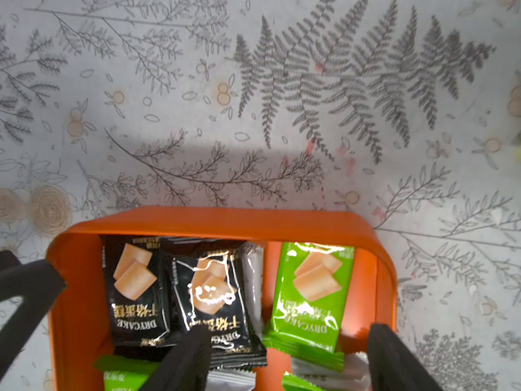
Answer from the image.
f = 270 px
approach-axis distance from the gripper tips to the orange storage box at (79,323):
4.9 cm
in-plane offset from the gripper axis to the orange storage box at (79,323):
left 12.9 cm and down 5.6 cm
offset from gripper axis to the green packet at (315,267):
right 1.5 cm and down 3.0 cm
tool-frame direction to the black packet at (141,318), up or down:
down
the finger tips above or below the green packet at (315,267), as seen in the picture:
below
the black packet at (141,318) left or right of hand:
left
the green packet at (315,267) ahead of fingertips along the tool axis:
6.6 cm
